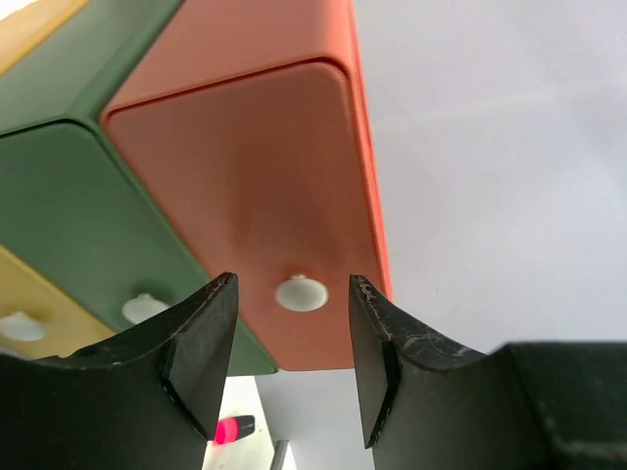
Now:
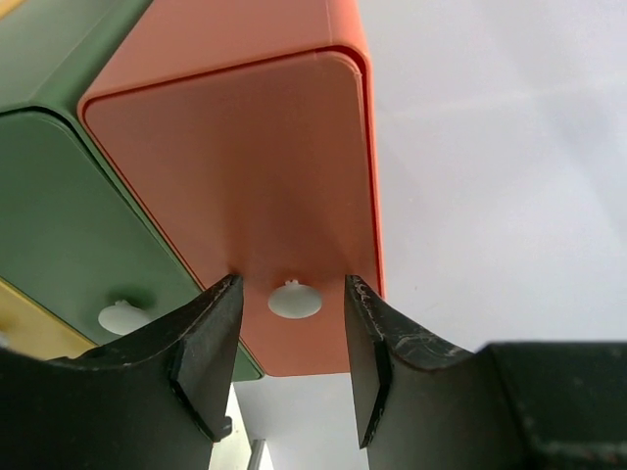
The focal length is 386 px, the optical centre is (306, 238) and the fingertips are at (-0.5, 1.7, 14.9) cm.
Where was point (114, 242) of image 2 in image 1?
[135, 239]
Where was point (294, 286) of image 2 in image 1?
[300, 280]
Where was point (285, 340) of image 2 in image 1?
[296, 330]
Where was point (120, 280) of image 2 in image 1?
[142, 274]
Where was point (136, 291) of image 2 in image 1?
[157, 284]
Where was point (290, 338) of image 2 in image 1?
[301, 328]
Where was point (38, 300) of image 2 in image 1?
[71, 293]
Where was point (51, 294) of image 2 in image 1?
[82, 287]
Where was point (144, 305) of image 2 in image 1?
[164, 297]
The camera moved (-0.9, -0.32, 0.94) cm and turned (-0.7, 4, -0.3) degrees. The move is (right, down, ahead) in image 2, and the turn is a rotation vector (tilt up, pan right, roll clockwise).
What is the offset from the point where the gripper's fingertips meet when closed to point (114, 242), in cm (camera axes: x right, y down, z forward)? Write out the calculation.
In image 1: (135, 239)
Lens distortion: small
With the camera's turn undone = (135, 239) rotated by (0.7, -4, 0.3) degrees = (102, 233)
Parallax in x = 102 - 114 = -12 px
Pixels from centre = 102 - 306 = -204 px
Depth = (focal length × move right - pixels from centre × move ahead) / parallax = (386 × (-0.9) - (-204) × 0.94) / (-12) = (-347.4 - (-191.76)) / (-12) = -155.64 / (-12) = 13.0 cm
Right of the camera = (x - centre x) × depth / focal length = (114 - 306) × 13.0 / 386 = -6.5 cm
Down from the camera = (y - centre y) × depth / focal length = (242 - 238) × 13.0 / 386 = 0.1 cm
Offset = (right, down, depth) - fingertips = (-6.5, 0.1, 13.0) - (-0.5, 1.7, 14.9) = (-6.0, -1.6, -1.9) cm
Between the fingers? no
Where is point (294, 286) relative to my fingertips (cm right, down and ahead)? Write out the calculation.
In image 1: (300, 280)
Lens distortion: small
With the camera's turn undone = (300, 280) rotated by (0.7, -4, 0.3) degrees = (273, 275)
Parallax in x = 273 - 294 = -21 px
Pixels from centre = 273 - 306 = -33 px
Depth = (focal length × move right - pixels from centre × move ahead) / parallax = (386 × (-0.9) - (-33) × 0.94) / (-21) = (-347.4 - (-31.02)) / (-21) = -316.38 / (-21) = 15.1 cm
Right of the camera = (x - centre x) × depth / focal length = (294 - 306) × 15.1 / 386 = -0.5 cm
Down from the camera = (y - centre y) × depth / focal length = (286 - 238) × 15.1 / 386 = 1.9 cm
Offset = (right, down, depth) - fingertips = (-0.5, 1.9, 15.1) - (-0.5, 1.7, 14.9) = (0.0, 0.2, 0.2) cm
Between the fingers? yes
